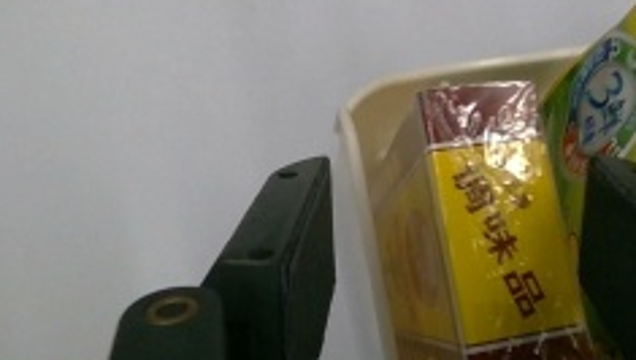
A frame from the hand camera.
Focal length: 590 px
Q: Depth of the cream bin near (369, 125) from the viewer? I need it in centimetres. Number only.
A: 18.9
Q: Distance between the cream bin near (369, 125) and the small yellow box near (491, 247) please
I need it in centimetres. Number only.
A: 9.0
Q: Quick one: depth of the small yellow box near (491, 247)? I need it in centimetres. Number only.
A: 10.6
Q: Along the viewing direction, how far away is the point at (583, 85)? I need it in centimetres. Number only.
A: 14.3
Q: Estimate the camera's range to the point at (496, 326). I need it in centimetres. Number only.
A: 10.4
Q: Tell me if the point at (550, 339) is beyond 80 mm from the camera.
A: yes
